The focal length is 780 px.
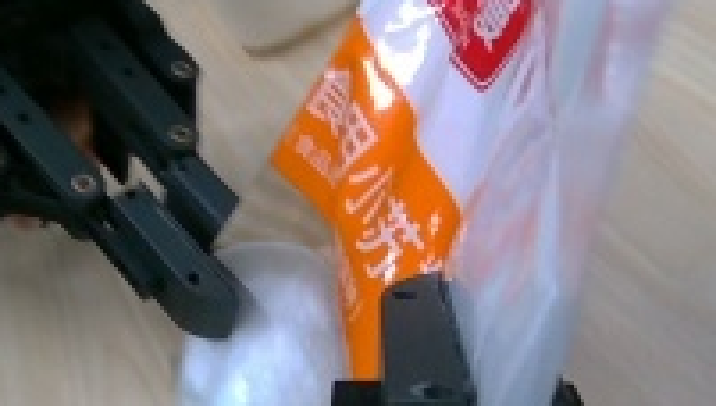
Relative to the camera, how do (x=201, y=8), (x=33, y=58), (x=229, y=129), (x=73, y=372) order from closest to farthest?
(x=33, y=58), (x=73, y=372), (x=229, y=129), (x=201, y=8)

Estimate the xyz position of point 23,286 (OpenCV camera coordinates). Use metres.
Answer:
(-0.136, 0.034, 0.314)

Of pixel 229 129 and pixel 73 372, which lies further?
pixel 229 129

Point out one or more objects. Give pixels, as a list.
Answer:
- bag (397, 208)

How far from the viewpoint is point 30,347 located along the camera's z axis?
28.7 centimetres

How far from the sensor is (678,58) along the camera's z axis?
28.7 centimetres

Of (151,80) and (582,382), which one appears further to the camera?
(151,80)

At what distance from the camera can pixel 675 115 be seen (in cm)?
26.7

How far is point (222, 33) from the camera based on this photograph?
0.414 metres

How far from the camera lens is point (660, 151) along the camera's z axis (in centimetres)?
25.7

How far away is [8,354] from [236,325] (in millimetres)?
127

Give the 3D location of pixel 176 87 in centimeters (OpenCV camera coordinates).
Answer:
(-5.5, -3.4, 23.9)

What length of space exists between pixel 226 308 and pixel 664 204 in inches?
5.42

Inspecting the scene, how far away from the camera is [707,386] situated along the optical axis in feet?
0.636

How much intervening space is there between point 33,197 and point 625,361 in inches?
6.46

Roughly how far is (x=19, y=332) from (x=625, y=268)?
0.727ft

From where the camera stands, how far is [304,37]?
38.5 centimetres

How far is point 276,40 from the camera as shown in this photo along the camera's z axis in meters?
0.377
